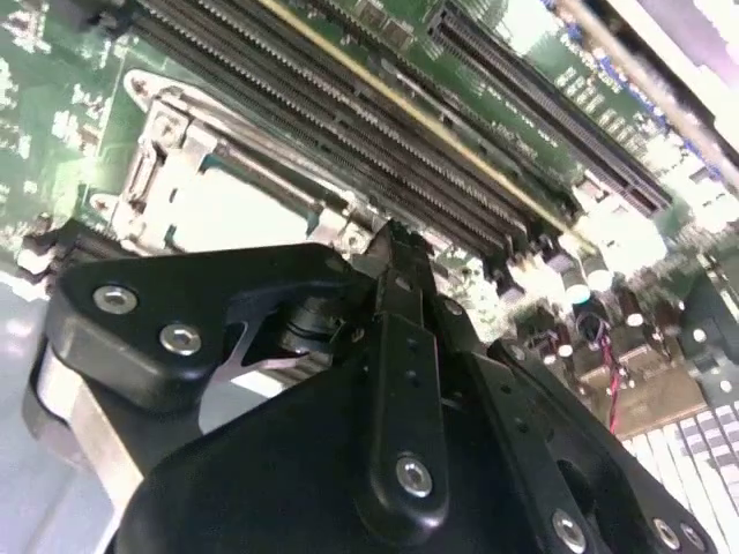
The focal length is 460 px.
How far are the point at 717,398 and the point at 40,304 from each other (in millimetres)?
272

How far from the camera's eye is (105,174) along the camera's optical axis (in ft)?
0.532

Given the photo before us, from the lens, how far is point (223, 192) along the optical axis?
15.3 cm

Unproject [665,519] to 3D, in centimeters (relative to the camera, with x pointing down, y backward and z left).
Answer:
(4.2, -7.8, -5.1)

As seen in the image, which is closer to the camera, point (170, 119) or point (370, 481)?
point (370, 481)

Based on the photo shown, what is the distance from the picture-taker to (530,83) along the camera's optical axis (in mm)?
117

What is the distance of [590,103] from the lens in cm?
12.6

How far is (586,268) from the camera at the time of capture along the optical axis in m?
0.165

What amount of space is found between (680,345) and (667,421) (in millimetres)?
29

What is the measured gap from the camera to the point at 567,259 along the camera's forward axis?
142mm

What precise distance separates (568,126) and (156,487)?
0.403 ft

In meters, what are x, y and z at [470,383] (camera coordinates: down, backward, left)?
(0.022, -0.092, -0.021)

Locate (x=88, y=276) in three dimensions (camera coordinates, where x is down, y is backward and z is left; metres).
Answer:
(0.000, -0.072, 0.044)

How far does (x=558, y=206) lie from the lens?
0.478 ft

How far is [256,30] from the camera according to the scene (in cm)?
12.0

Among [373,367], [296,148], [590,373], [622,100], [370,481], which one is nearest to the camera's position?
[370,481]

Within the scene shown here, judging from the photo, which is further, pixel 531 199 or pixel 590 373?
pixel 590 373

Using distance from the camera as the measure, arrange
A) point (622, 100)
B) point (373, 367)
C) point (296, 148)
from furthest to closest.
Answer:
point (296, 148) > point (622, 100) > point (373, 367)

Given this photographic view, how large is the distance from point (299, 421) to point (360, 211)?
0.325 feet

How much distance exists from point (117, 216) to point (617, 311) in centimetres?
19.4

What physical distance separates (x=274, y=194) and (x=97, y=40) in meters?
0.066

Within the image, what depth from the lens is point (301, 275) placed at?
0.330ft

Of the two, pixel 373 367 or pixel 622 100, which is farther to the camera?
pixel 622 100
